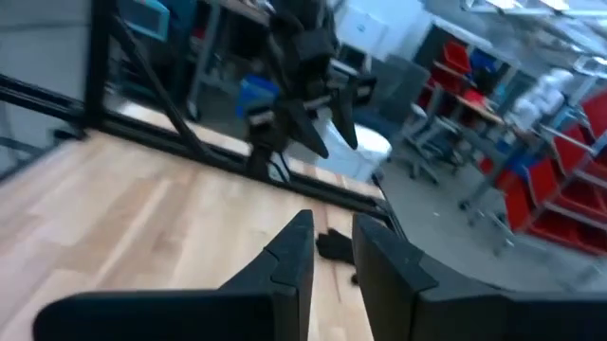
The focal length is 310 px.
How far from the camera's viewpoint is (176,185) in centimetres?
59.5

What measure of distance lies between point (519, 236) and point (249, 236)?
9.744ft

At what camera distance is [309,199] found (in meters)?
0.747

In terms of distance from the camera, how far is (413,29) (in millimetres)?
4218

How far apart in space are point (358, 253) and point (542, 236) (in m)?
3.383

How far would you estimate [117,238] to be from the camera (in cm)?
44.3

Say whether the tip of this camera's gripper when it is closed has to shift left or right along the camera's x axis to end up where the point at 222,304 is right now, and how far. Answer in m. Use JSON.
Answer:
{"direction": "left", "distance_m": 0.020}

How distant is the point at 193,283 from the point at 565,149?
3.109 metres

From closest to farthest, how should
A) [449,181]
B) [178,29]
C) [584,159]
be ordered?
[178,29] → [584,159] → [449,181]

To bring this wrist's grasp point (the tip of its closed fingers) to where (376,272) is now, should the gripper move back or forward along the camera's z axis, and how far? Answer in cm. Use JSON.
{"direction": "back", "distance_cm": 3.0}

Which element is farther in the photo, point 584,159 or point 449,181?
point 449,181

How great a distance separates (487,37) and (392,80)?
274.4cm

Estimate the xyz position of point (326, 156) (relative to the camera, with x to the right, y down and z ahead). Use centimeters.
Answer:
(2.5, -1.8, 35.9)

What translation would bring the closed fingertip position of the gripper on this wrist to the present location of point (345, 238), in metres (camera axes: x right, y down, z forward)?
(0.075, 0.121, 0.537)

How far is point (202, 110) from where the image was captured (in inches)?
101.01

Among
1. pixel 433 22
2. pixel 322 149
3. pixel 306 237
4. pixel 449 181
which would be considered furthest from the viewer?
pixel 433 22

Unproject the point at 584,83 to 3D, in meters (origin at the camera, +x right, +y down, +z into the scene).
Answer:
(2.397, -0.755, 2.612)

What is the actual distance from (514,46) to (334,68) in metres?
5.480

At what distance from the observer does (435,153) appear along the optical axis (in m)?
3.598

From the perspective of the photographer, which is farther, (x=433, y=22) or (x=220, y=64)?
(x=433, y=22)

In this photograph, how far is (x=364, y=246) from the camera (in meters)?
0.088

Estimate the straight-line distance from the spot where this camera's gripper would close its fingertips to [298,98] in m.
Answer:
0.291

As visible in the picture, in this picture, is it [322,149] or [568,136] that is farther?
[568,136]

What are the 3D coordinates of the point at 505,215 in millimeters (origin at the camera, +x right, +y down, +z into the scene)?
(1969, 431, 3002)

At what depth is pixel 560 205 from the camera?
2.539 m

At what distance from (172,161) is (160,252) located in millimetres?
257

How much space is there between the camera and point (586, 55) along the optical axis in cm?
430.0
